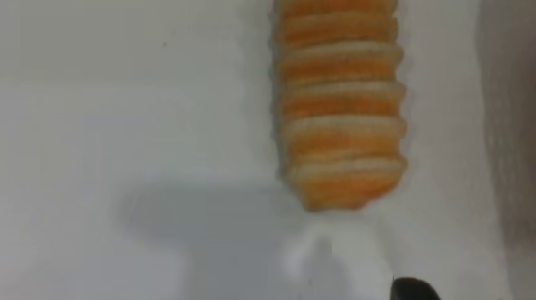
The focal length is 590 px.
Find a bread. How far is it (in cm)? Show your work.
Position in the image: (341, 127)
Edges: (277, 78), (395, 75)
Size in the image = sqrt((395 - 277)^2 + (78 - 75)^2) = 118 px
Real size ≈ 5.8 cm
Depth = focal length * real size / size in the image = 590 * 5.8 / 118 = 29.0 cm
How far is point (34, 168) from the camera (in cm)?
30.5
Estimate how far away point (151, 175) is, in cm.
31.1
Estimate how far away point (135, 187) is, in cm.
30.9
